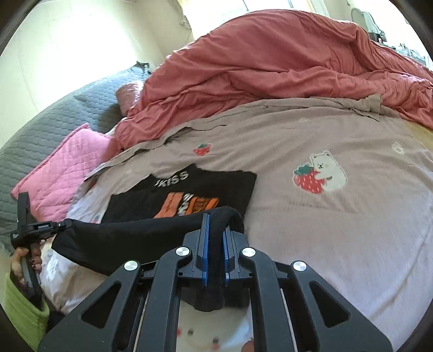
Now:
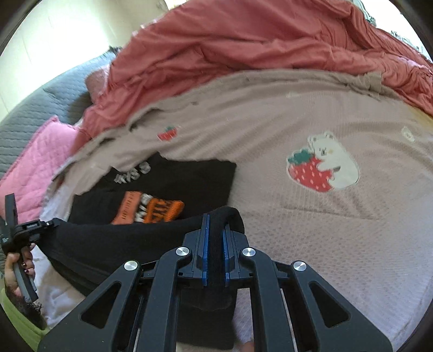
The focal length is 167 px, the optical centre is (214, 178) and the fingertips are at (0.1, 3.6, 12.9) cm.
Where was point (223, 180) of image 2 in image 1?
[246, 186]
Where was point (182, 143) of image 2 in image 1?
[213, 157]
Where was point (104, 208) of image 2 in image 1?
[148, 205]
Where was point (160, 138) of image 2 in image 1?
[196, 153]
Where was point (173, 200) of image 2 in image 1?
[212, 198]
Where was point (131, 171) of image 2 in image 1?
[172, 177]
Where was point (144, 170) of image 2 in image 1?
[183, 177]
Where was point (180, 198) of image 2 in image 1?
[215, 197]
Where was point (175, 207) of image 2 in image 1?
[212, 202]
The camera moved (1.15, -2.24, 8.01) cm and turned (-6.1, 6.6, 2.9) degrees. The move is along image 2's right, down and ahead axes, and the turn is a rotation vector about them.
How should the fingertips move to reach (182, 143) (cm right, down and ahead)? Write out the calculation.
Match in image 1: (213, 157)
Lens distortion: too large to triangulate
Depth ≈ 30.2 cm
Right of the camera ≈ -6.0 cm
Down from the camera ≈ -6.5 cm
Offset = (right, down, depth) - fingertips = (-6.0, -6.5, 30.2) - (0.1, 3.6, 12.9) = (-6.1, -10.1, 17.3) cm
Between the fingers? no
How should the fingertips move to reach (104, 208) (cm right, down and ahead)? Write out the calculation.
Match in image 1: (148, 205)
Lens distortion: too large to triangulate
Depth ≈ 24.6 cm
Right of the camera ≈ -19.6 cm
Down from the camera ≈ 5.4 cm
Offset = (right, down, depth) - fingertips = (-19.6, 5.4, 24.6) - (0.1, 3.6, 12.9) = (-19.7, 1.8, 11.7) cm
Between the fingers? no
